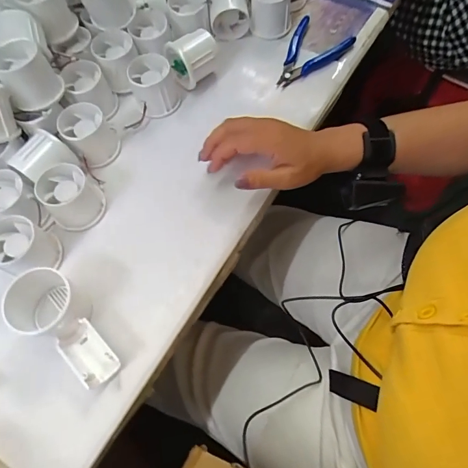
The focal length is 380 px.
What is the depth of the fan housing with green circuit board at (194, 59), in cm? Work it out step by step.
Edges: (168, 42), (192, 89)
True size ≈ 6.7 cm
Size in pixels = √((192 - 168)² + (89 - 42)²) = 53 px
Distance = focal length · true size / size in pixels = 380 · 6.7 / 53 = 48.0 cm
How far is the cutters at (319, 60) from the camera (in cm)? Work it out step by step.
Edges: (308, 15), (277, 86)
True size ≈ 10.1 cm
Size in pixels = √((308 - 277)² + (86 - 15)²) = 77 px
Distance = focal length · true size / size in pixels = 380 · 10.1 / 77 = 49.8 cm
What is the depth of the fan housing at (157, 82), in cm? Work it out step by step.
Edges: (141, 55), (166, 115)
True size ≈ 8.1 cm
Size in pixels = √((166 - 141)² + (115 - 55)²) = 65 px
Distance = focal length · true size / size in pixels = 380 · 8.1 / 65 = 47.4 cm
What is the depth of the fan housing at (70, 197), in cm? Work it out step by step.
Edges: (49, 169), (93, 225)
True size ≈ 7.7 cm
Size in pixels = √((93 - 49)² + (225 - 169)²) = 71 px
Distance = focal length · true size / size in pixels = 380 · 7.7 / 71 = 41.2 cm
